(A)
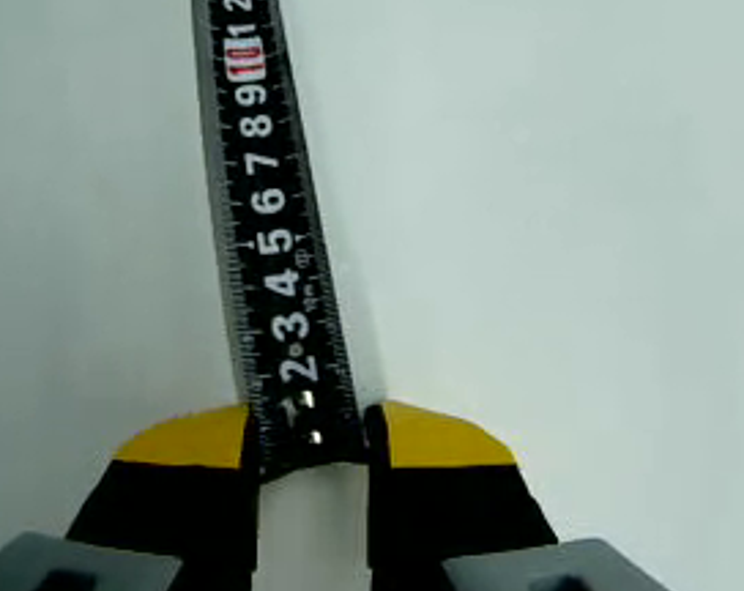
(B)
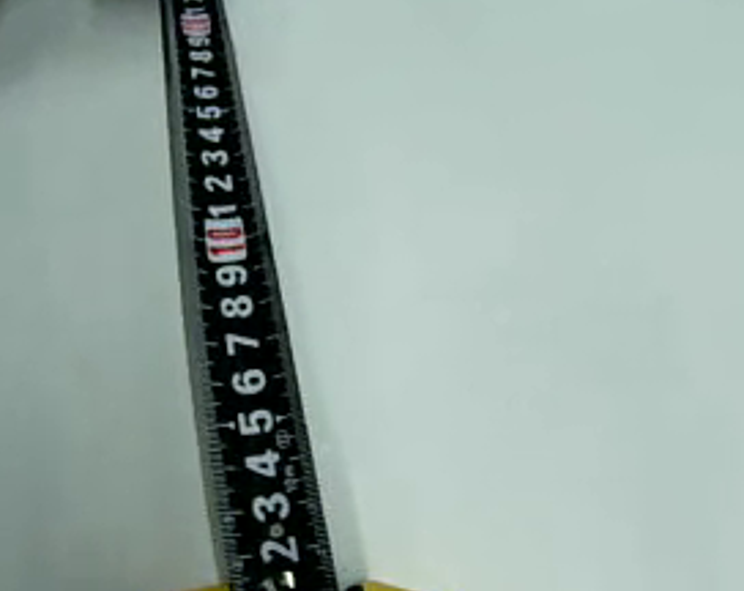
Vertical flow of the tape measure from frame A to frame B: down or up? down
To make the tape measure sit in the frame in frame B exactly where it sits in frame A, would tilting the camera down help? yes
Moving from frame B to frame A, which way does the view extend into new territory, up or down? down
